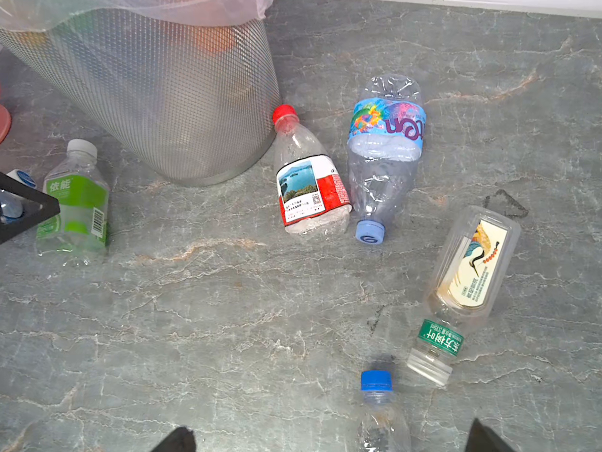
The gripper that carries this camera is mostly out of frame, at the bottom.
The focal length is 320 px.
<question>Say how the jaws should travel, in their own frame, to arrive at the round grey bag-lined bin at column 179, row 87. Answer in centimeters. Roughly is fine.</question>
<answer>14 centimeters to the left, then 9 centimeters up, then 26 centimeters forward.</answer>
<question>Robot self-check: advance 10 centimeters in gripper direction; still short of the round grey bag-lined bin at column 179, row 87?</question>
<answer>Yes.</answer>
